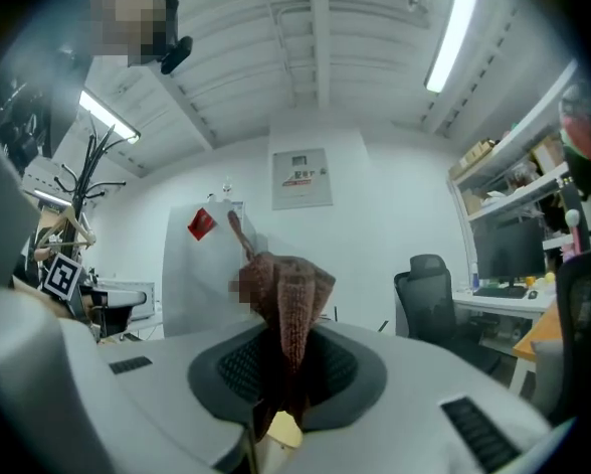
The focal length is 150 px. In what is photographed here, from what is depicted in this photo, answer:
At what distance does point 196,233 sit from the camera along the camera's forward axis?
2.542 feet

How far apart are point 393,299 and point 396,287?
88mm

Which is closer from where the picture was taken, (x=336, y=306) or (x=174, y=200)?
(x=336, y=306)

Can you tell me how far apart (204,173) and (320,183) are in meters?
1.46

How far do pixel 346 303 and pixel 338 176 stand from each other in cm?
96.9

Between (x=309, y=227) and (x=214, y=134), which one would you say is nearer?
(x=309, y=227)

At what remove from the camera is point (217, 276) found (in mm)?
749

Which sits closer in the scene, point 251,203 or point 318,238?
point 318,238

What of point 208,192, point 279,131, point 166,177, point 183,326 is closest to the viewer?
point 183,326

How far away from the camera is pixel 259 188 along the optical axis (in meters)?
1.46

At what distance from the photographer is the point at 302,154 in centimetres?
125.5

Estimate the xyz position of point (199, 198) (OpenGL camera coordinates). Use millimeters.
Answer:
(-1115, 451, -1556)

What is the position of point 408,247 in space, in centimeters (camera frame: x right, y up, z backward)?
(101.2, -8.6, -117.9)

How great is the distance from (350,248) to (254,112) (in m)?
1.84

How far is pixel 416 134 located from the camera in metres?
1.46

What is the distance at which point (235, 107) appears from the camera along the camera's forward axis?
136.8 centimetres

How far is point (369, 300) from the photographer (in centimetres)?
94.6

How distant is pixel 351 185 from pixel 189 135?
2.16 meters

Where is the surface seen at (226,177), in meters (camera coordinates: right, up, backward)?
(-0.778, 0.679, -1.566)

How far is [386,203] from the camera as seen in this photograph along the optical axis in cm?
129.0

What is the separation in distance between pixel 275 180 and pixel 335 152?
585 millimetres

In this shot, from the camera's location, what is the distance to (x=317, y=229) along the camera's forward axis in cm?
109.5

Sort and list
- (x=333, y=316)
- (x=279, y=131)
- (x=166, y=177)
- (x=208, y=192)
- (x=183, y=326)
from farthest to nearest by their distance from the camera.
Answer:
(x=166, y=177), (x=208, y=192), (x=279, y=131), (x=333, y=316), (x=183, y=326)
